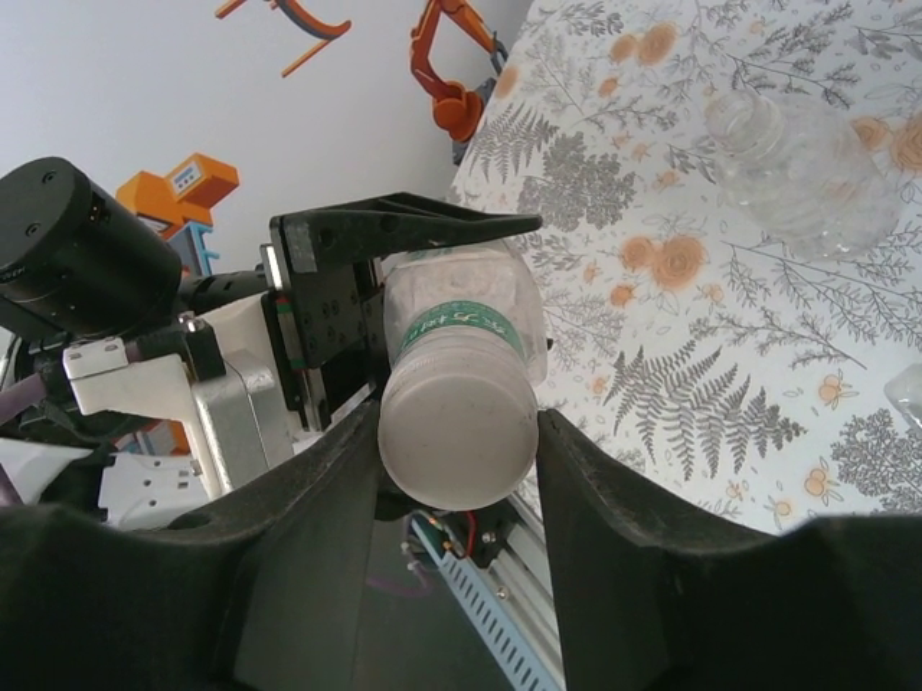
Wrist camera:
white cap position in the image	x=458, y=421
